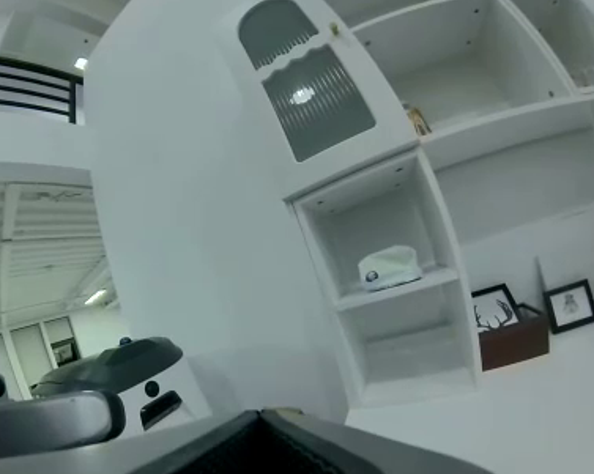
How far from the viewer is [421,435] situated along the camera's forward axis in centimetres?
31.3

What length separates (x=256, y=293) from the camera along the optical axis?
2.754ft

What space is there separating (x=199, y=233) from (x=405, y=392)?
914 millimetres

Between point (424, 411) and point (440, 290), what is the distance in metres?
0.348

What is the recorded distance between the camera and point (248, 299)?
2.794ft

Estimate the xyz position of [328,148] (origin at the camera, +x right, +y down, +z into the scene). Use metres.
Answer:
(0.066, -0.183, 0.502)

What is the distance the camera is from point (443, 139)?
44.8cm

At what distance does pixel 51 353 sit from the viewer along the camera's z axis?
3.580m

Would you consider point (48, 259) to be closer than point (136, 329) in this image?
No

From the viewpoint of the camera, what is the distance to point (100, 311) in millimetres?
4395

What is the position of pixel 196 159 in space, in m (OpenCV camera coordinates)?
(-0.419, -0.346, 0.980)

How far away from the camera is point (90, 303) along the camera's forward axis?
13.891ft

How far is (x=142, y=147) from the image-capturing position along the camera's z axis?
1.148 meters

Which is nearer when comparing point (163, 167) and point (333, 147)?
point (333, 147)

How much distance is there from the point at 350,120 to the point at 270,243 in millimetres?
473

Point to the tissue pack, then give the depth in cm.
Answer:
[389, 270], 48.3 cm

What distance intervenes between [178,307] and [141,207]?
58.9 cm

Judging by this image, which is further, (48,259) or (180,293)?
(48,259)
